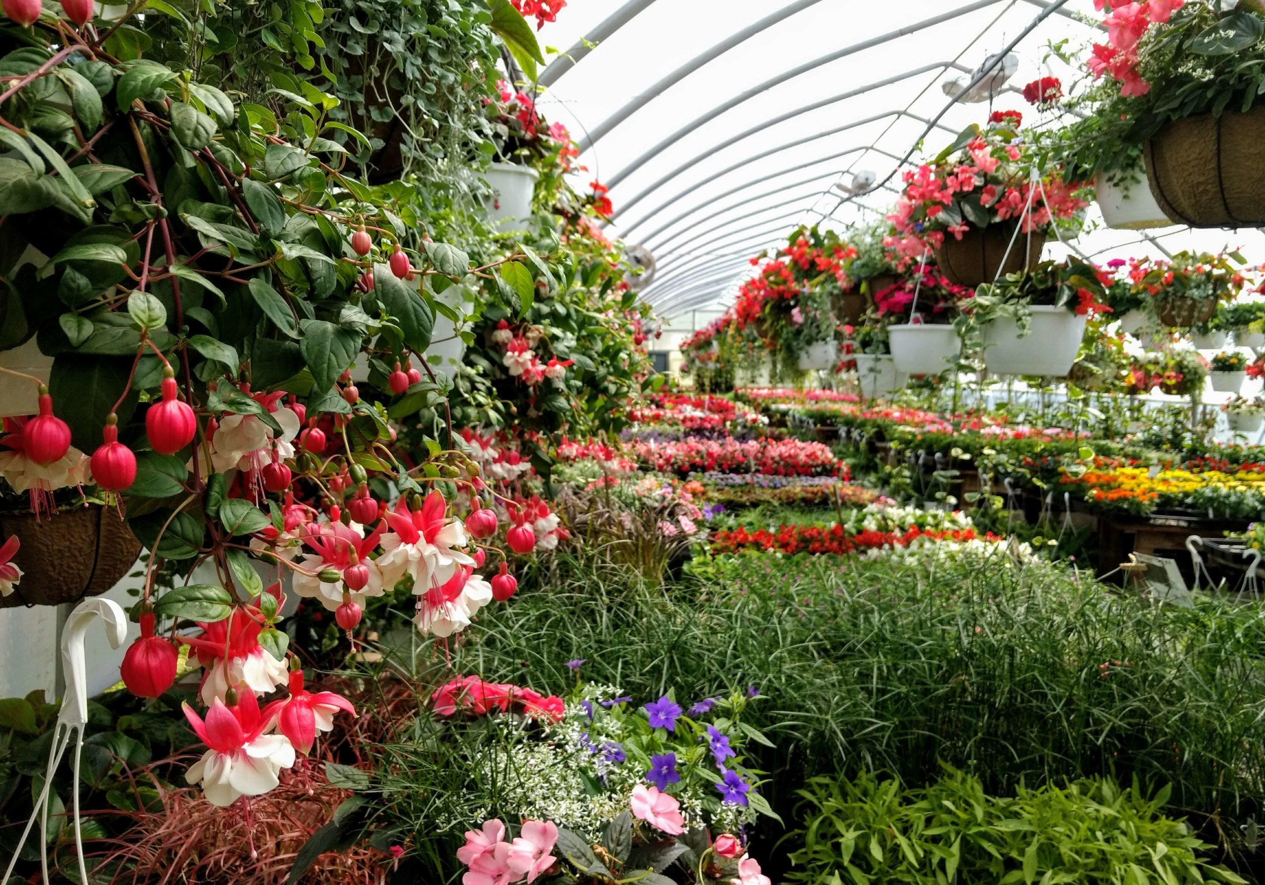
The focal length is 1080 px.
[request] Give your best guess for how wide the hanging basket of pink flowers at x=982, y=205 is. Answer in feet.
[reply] 1.6
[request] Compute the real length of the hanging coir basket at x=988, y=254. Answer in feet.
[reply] 1.0
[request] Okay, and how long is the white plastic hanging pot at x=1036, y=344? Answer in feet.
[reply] 0.9
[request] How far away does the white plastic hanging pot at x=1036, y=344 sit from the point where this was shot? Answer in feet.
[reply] 9.2
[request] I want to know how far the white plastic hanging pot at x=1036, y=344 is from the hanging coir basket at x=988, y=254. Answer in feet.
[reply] 0.9
